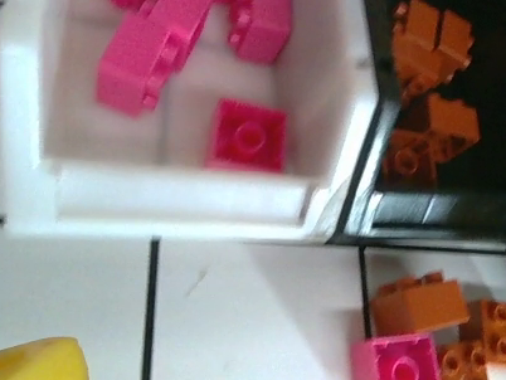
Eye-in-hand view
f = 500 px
Prompt: After a left-right flip of the image, is the orange brick located at x=410, y=305 to the left or right of the hot pink brick located at x=263, y=8?
A. right
B. left
Response: B. left

Prompt: If you trim the photo inward from its right edge, which gets cut off first, the orange brick located at x=410, y=305 or the hot pink brick located at x=263, y=8?
A. the orange brick
B. the hot pink brick
Response: A. the orange brick

Prompt: If objects in the photo were listed from top to bottom, which of the hot pink brick located at x=263, y=8 or the hot pink lego located at x=394, y=370 would come earlier?
A. the hot pink lego
B. the hot pink brick
Response: B. the hot pink brick

Prompt: Taking image rows numbered from the bottom, is the row of the orange brick located at x=410, y=305 minus the row of the hot pink brick located at x=263, y=8 negative or positive?
A. positive
B. negative
Response: B. negative

Prompt: In a NumPy image array indexed as img[row, col] with row 0 at the top, is the row index of the orange brick located at x=410, y=305 larger than that of the hot pink lego located at x=394, y=370?
A. yes
B. no
Response: B. no

